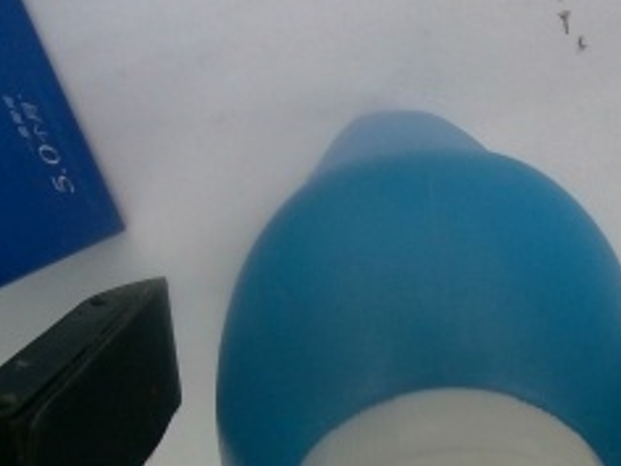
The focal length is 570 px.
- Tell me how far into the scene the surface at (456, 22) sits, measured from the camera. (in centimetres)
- 20 centimetres
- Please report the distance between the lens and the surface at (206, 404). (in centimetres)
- 24 centimetres
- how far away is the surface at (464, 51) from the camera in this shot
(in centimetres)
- 20 centimetres
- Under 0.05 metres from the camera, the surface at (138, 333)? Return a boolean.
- false
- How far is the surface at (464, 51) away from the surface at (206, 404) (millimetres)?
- 172 millimetres
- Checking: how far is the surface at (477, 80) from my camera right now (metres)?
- 0.20 metres
